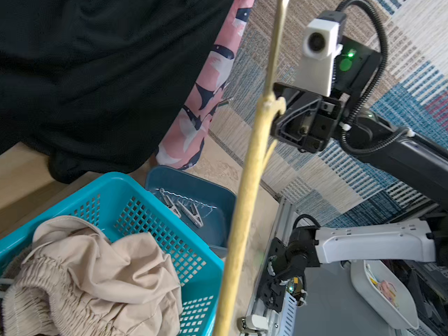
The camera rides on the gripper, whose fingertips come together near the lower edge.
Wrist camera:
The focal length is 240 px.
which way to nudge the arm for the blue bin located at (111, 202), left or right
Left, I think.
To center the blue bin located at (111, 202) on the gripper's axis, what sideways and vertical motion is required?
You'd move 169 mm left and 84 mm down.
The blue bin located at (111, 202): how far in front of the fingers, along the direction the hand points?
Approx. 269 mm.
